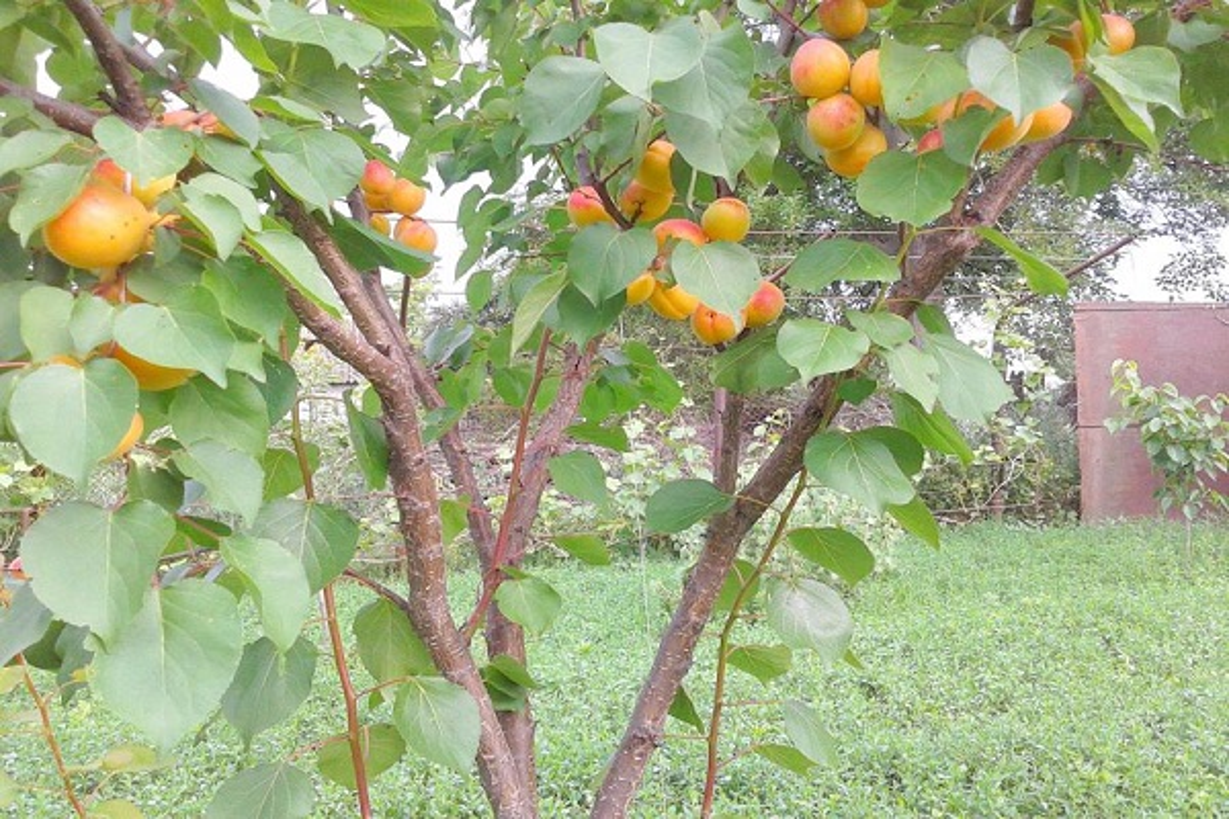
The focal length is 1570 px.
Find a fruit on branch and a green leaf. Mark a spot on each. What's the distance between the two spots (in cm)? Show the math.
Fruit on branch: at (99, 228), depth ≈ 68.8 cm
Green leaf: at (173, 660), depth ≈ 69.7 cm
Difference across the image ≈ 19.3 cm
Depth difference = 69.7 − 68.8 = 0.9 cm
Straight-line distance = √(difference across the image² + depth difference²) = √(19.3² + 0.9²) = 19.3 cm
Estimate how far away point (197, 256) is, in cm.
74.9
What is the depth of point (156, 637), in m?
0.70
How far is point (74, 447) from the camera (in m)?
0.65
